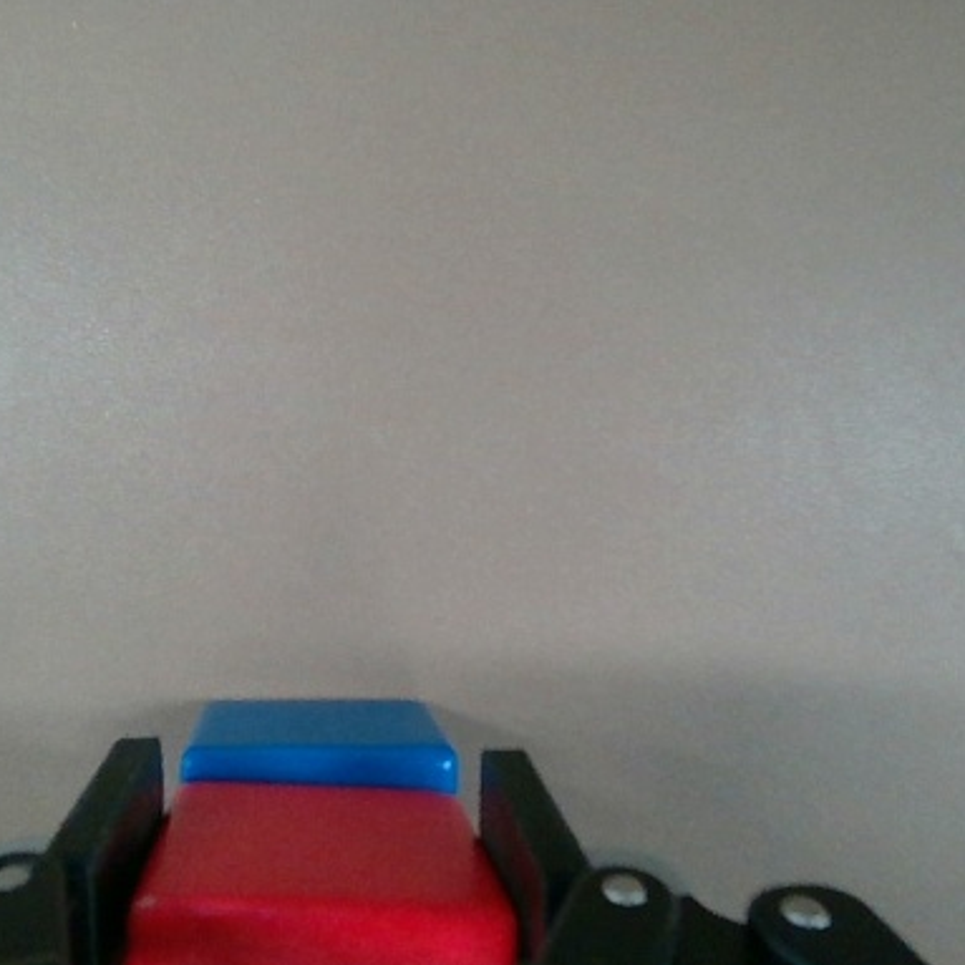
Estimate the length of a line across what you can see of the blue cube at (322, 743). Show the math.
True size: about 4.9 cm
Edge pixels: (191, 737), (453, 749)
Size in the image = sqrt((453 - 191)^2 + (749 - 737)^2) = 262 px
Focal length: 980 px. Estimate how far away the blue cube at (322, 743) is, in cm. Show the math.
Depth = focal length * true size / size in the image = 980 * 4.9 / 262 = 18.3 cm
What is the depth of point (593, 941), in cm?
10.4
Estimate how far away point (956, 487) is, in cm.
23.7
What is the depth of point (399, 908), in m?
0.128
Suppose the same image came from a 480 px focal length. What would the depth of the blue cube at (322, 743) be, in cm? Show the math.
Depth = focal length * true size / size in the image = 480 * 4.9 / 262 = 9.0 cm
